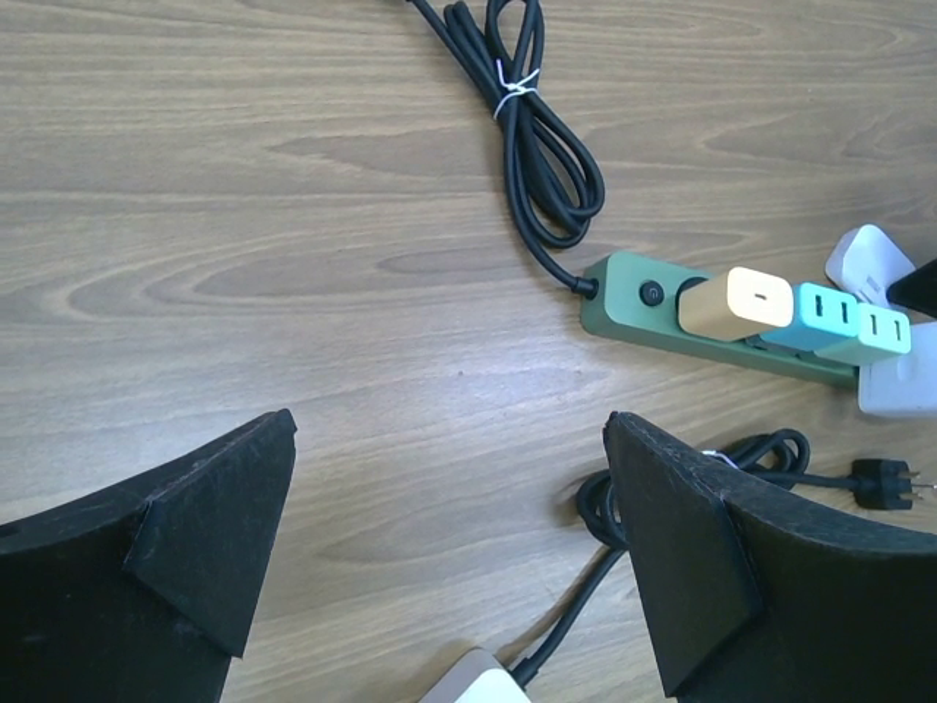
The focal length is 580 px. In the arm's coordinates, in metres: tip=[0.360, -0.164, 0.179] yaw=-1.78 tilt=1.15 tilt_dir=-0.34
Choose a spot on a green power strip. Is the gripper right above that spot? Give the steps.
Green power strip: pixel (617, 314)
Spot straight below the gripper: (373, 461)
Gap right in the image ≈ 0.132 m
Gap up in the image ≈ 0.083 m
Image right, in the arm's axes = (cos(yaw), sin(yaw)) = (cos(-1.78), sin(-1.78)) = (-0.208, -0.978)
Image up, in the arm's axes = (-sin(yaw), cos(yaw)) = (0.978, -0.208)
Move = gap right * image right + gap up * image up = 0.132 * (-0.208, -0.978) + 0.083 * (0.978, -0.208) = (0.054, -0.146) m
Goal = tip + move = (0.360, -0.164) + (0.054, -0.146) = (0.414, -0.310) m
Length of the move = sqrt(0.054^2 + (-0.146)^2) = 0.156 m
Lined up (within 0.02 m)? 0.156 >= 0.02, so no
